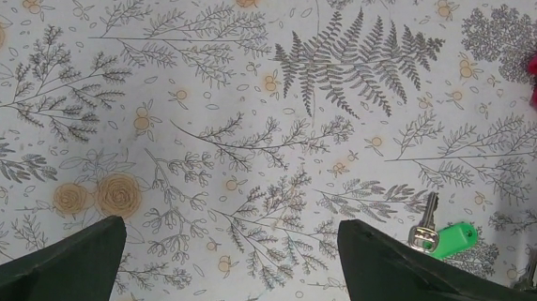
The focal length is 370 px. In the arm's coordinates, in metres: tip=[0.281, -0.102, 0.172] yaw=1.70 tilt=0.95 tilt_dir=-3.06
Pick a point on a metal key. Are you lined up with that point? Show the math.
Metal key: at (422, 239)
Spot straight below the gripper: (219, 216)
Offset right in the picture ~ 0.178 m
Offset up in the picture ~ -0.020 m
Picture right, in the arm's axes = (cos(yaw), sin(yaw)) = (cos(1.70), sin(1.70)) = (-0.129, 0.992)
Picture up, in the arm's axes = (-sin(yaw), cos(yaw)) = (-0.992, -0.129)
Move = offset right * picture right + offset up * picture up = 0.178 * (-0.129, 0.992) + (-0.020) * (-0.992, -0.129) = (-0.003, 0.179) m
Target = tip + move = (0.281, -0.102) + (-0.003, 0.179) = (0.278, 0.077) m
Distance to move = sqrt((-0.003)**2 + 0.179**2) = 0.179 m
Lined up (within 0.02 m)? 0.179 >= 0.02, so no
